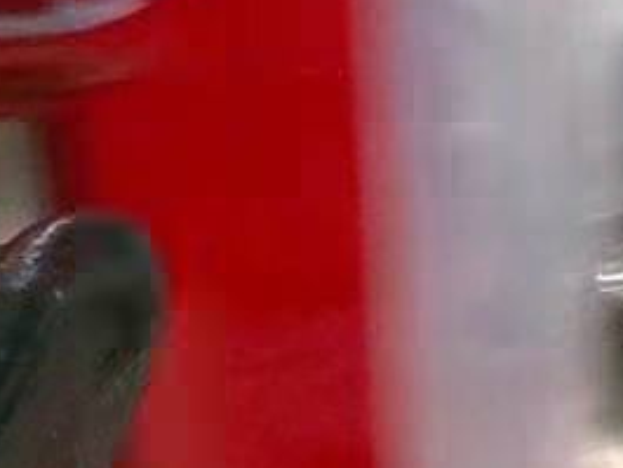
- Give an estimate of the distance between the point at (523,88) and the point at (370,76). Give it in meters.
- 0.040 m.
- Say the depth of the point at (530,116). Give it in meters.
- 0.222 m.
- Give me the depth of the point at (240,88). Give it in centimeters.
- 20.0 cm.
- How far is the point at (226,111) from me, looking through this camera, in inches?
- 7.9 in.
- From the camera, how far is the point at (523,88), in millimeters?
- 218 mm.
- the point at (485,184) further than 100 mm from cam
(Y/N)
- Y.
